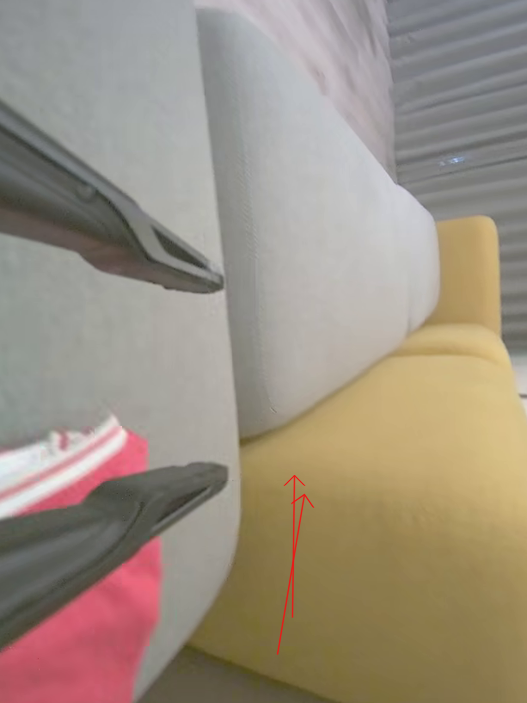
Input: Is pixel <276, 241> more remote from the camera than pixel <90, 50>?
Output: Yes
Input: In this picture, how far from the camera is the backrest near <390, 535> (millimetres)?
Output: 457 millimetres
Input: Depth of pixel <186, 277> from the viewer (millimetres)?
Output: 95 millimetres
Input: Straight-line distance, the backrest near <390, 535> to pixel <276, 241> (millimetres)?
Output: 380 millimetres
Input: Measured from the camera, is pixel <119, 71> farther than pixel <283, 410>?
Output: No
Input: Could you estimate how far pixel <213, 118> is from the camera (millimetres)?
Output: 518 millimetres
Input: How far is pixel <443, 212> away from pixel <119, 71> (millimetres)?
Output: 3416 millimetres
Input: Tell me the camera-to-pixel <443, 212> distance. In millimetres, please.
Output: 3262 millimetres
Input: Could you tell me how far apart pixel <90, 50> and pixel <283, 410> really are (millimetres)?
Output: 462 millimetres
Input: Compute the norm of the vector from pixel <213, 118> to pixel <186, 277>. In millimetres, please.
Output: 500 millimetres
